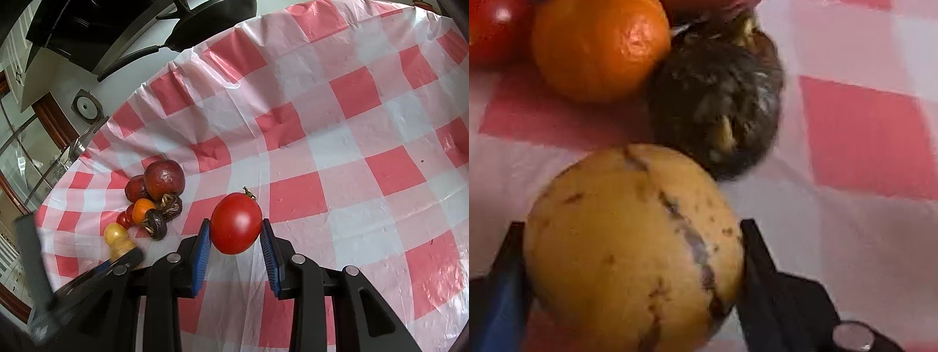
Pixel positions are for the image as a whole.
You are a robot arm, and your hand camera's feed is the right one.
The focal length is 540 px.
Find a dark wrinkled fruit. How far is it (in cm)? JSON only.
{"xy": [715, 91], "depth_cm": 15.7}
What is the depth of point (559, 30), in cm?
16.8
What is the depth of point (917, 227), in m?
0.17
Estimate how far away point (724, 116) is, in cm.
15.5
